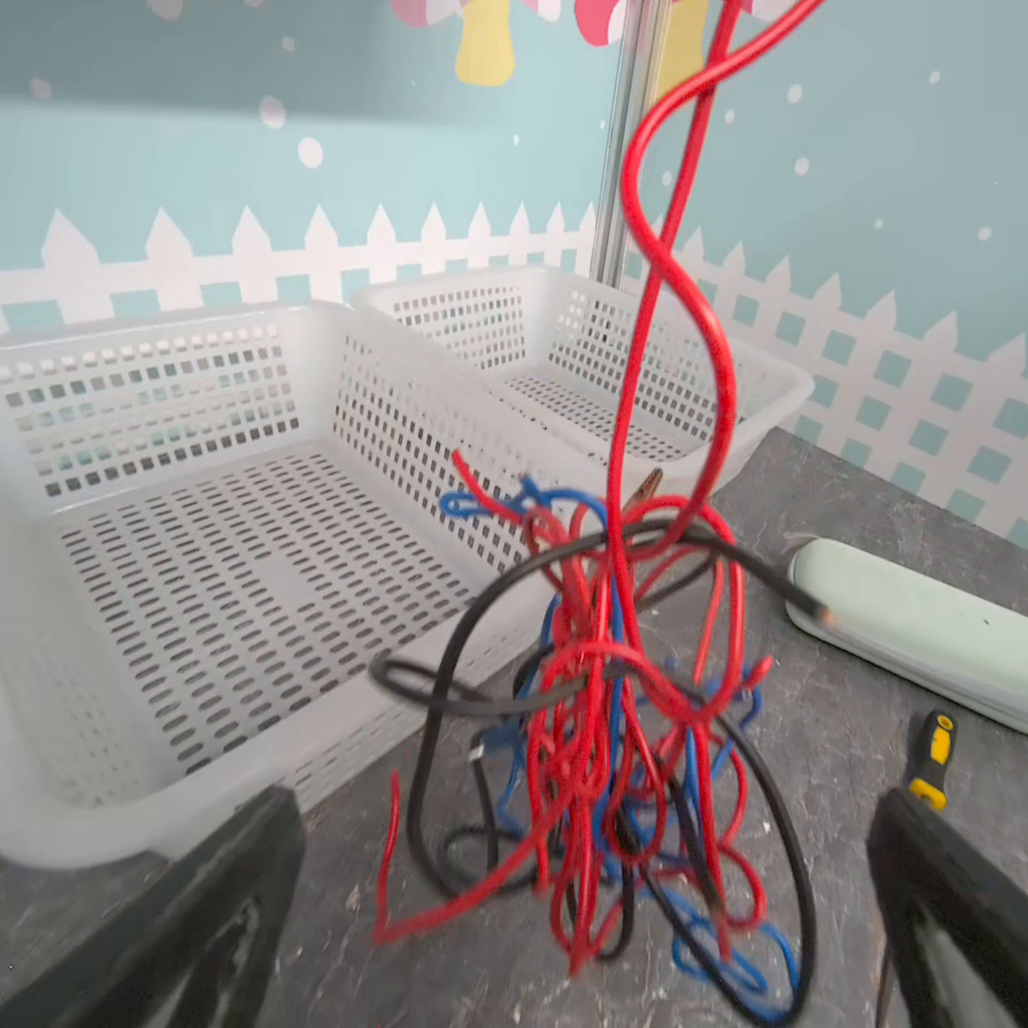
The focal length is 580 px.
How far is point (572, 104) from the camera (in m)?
0.659
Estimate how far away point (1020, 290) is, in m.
0.519
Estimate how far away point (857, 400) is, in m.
0.645
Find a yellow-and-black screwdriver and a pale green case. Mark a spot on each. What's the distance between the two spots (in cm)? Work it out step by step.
Yellow-and-black screwdriver: at (935, 747), depth ≈ 32.8 cm
Pale green case: at (941, 636), depth ≈ 36.0 cm
Gap across the image ≈ 5.7 cm
Depth gap = 36.0 - 32.8 = 3.2 cm
Distance = √(gap across the image² + depth gap²) = √(5.7² + 3.2²) = 6.5 cm
